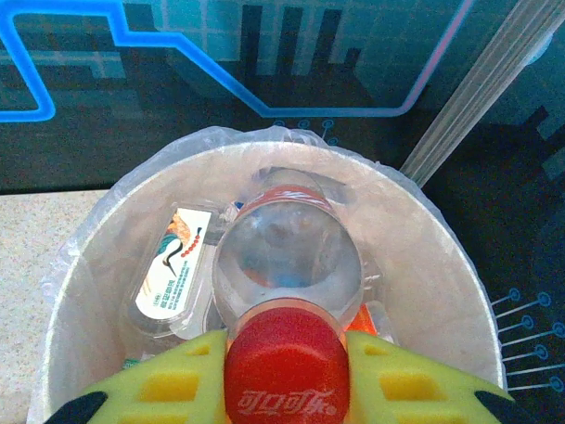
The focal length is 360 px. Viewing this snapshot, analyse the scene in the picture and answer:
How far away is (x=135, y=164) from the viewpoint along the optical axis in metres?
0.539

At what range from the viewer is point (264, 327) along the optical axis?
0.253 ft

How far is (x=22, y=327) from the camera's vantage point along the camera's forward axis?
1.480 ft

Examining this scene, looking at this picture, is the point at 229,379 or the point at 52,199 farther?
the point at 52,199

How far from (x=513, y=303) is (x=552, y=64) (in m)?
0.298

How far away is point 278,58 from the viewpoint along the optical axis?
0.424m

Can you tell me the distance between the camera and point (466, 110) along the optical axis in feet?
1.666

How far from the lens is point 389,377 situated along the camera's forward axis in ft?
0.227

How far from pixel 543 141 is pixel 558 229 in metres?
0.104

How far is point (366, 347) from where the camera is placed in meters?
0.081

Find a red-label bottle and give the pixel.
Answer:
[286, 260]

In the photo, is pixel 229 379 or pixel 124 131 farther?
pixel 124 131

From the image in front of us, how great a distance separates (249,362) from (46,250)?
54.1cm

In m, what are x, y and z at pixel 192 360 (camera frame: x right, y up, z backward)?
(-0.019, -0.031, -0.075)

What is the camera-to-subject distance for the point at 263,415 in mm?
75

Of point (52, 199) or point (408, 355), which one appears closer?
point (408, 355)

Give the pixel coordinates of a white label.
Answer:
[174, 264]

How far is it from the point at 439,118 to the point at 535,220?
0.663 feet

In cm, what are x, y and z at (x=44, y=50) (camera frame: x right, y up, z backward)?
(-24.3, 16.5, -36.8)
